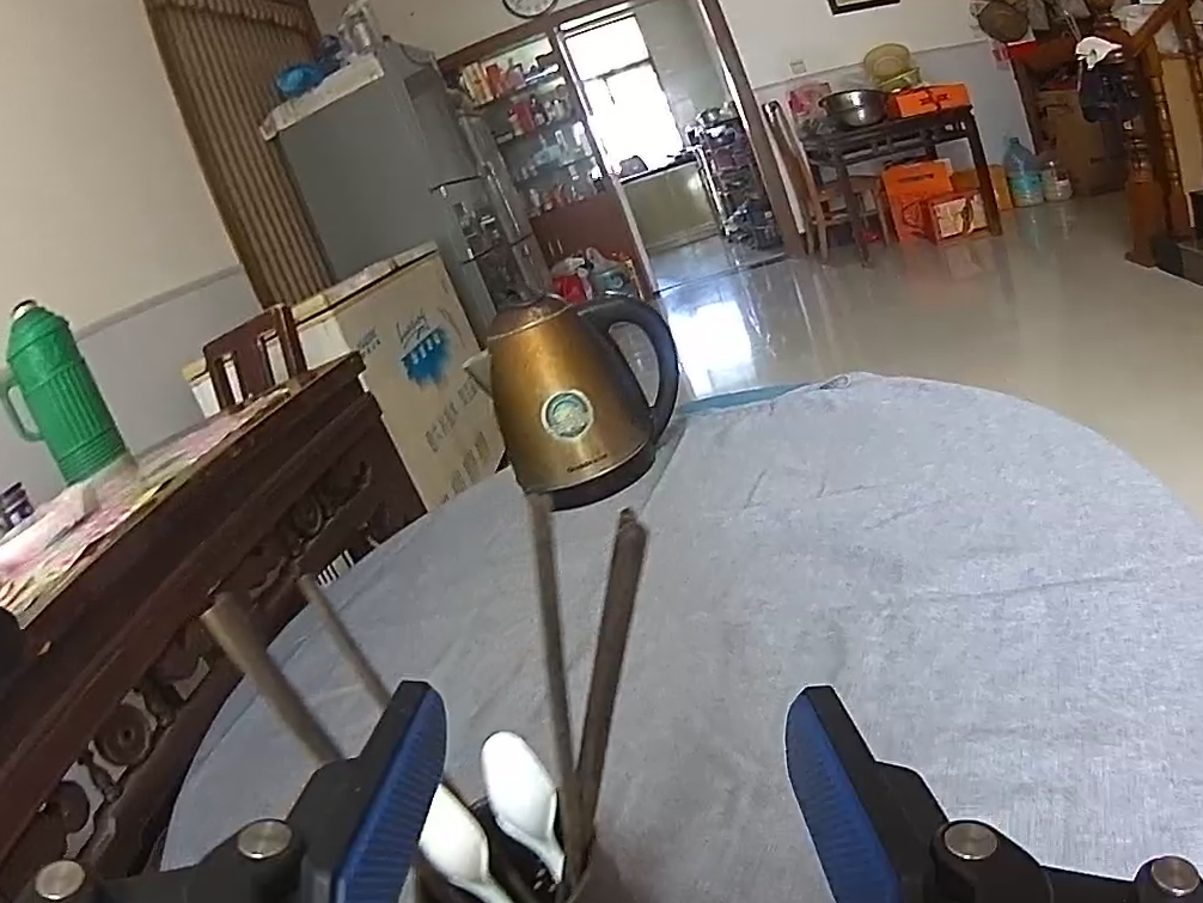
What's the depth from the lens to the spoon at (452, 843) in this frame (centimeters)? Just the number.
26.6
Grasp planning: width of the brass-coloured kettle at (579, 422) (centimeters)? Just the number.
21.1
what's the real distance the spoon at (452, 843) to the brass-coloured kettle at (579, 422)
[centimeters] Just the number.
53.0
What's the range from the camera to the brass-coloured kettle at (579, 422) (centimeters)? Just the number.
74.9
